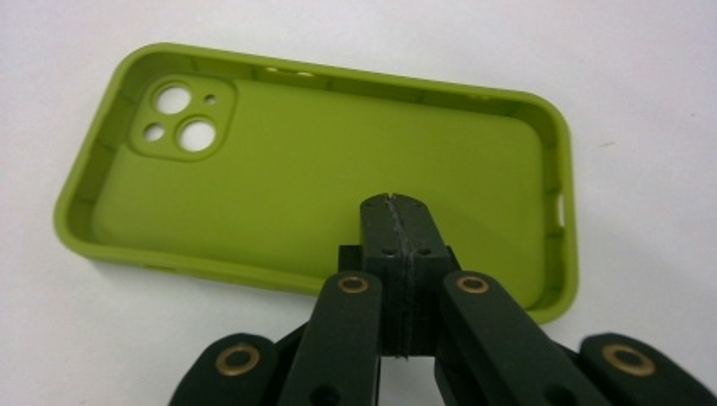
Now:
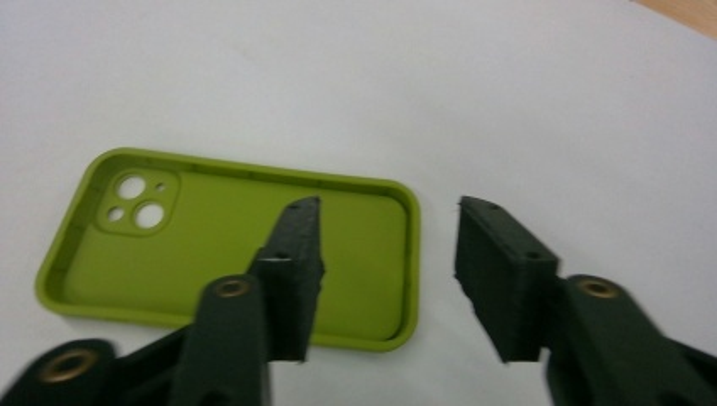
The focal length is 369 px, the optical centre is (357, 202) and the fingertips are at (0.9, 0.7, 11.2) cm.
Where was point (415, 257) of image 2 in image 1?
[566, 198]
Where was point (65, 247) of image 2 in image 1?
[90, 172]
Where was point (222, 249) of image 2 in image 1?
[293, 182]
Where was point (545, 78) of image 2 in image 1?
out of view
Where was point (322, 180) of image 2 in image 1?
[425, 92]
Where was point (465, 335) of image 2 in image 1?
[634, 302]
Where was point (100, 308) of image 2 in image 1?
[138, 251]
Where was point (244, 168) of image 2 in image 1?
[319, 73]
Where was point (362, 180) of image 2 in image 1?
[483, 93]
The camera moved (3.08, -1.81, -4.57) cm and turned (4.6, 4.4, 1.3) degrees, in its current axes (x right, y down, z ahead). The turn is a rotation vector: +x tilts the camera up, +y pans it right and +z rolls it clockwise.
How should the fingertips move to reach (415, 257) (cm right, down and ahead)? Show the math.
In image 1: (566, 198)
Lens distortion: small
With the camera's turn undone = (566, 198) rotated by (-4.6, -4.4, -1.3) degrees = (531, 223)
Shift in x = 531 - 415 = 116 px
Pixels from centre = 531 - 357 = 174 px
Depth = (focal length * move right - pixels from centre * move ahead) / shift = (369 * 3.08 - 174 * (-4.57)) / 116 = (1136.52 - (-795.18)) / 116 = 1931.7 / 116 = 16.7 cm
Right of the camera = (x - centre x) * depth / focal length = (415 - 357) * 16.7 / 369 = 2.6 cm
Down from the camera = (y - centre y) * depth / focal length = (257 - 202) * 16.7 / 369 = 2.5 cm
Offset = (right, down, depth) - fingertips = (2.6, 2.5, 16.7) - (0.9, 0.7, 11.2) = (1.7, 1.8, 5.5) cm
Between the fingers? no
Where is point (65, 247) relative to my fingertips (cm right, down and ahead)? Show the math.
In image 1: (90, 172)
Lens distortion: small
With the camera's turn undone = (90, 172) rotated by (-4.6, -4.4, -1.3) degrees = (45, 208)
Shift in y = 208 - 247 = -39 px
Pixels from centre = 208 - 202 = 6 px
Depth = (focal length * move down - pixels from centre * move ahead) / shift = (369 * (-1.81) - 6 * (-4.57)) / (-39) = (-667.89 - (-27.42)) / (-39) = -640.47 / (-39) = 16.4 cm
Right of the camera: about -13.2 cm
Down from the camera: about 2.0 cm
Offset = (right, down, depth) - fingertips = (-13.2, 2.0, 16.4) - (0.9, 0.7, 11.2) = (-14.1, 1.3, 5.2) cm
Between the fingers? no
